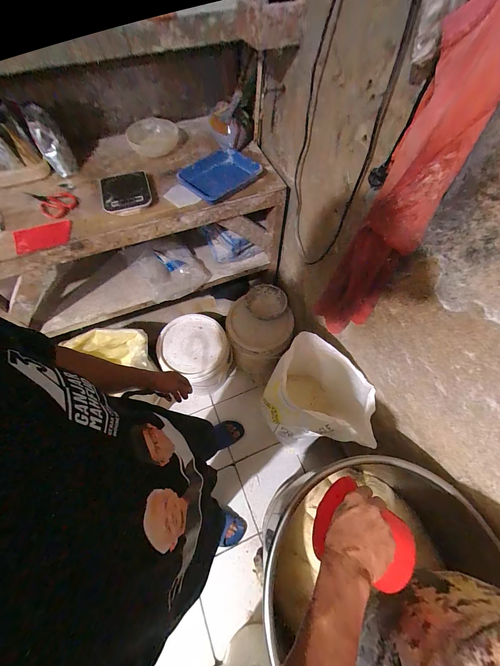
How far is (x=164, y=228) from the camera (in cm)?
78.3

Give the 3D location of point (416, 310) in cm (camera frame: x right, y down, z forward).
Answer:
(35.9, -4.9, 57.8)

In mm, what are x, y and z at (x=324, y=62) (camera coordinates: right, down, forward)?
(149, -541, 536)

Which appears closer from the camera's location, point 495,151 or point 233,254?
point 495,151

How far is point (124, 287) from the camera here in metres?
1.019

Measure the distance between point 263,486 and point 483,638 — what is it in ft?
3.175

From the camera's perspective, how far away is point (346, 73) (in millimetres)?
499

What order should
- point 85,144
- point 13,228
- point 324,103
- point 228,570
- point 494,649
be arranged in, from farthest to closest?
point 228,570, point 85,144, point 13,228, point 324,103, point 494,649

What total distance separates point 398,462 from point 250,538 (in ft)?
2.706

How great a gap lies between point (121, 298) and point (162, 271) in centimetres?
18.9

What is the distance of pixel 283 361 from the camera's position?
0.851 m

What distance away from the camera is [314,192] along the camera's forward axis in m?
0.780

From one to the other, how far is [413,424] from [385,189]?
1.936 feet

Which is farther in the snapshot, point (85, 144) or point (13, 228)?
point (85, 144)

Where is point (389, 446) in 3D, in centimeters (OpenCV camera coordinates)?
(43.8, 35.7, 84.2)

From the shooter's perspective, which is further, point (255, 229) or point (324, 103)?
point (255, 229)

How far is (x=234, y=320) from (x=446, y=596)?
1018mm

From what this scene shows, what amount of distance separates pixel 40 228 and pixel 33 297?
0.207m

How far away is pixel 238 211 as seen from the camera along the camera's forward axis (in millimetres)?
840

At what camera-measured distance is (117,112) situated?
2.796 ft

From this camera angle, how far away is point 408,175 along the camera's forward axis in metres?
0.393

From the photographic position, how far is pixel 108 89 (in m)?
0.818

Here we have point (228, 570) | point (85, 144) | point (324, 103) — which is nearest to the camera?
point (324, 103)
